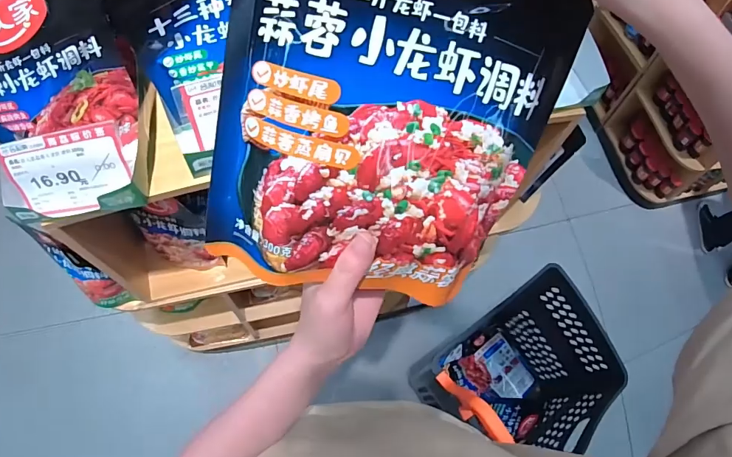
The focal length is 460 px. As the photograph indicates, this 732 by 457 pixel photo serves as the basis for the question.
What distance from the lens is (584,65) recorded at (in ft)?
1.793

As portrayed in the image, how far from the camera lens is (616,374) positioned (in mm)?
1033

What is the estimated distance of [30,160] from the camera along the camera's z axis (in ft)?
1.187

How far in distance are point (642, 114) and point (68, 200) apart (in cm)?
206.9

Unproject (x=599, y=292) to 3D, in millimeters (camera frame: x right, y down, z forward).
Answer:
(1047, 259, 1809)

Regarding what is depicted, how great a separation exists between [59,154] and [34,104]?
0.193ft

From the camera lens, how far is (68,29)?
12.11 inches

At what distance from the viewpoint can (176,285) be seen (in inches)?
31.80

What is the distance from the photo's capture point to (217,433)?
31.3 centimetres

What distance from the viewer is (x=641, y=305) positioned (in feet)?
6.110

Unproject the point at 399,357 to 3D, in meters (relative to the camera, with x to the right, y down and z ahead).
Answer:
(0.117, 0.422, 1.454)

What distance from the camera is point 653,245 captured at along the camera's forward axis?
189.4 centimetres

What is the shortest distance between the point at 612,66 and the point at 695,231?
0.959 metres

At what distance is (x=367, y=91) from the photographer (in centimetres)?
21.2

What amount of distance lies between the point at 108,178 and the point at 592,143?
84.08 inches

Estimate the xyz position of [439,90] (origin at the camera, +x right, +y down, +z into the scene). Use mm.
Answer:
(39, -69, 218)
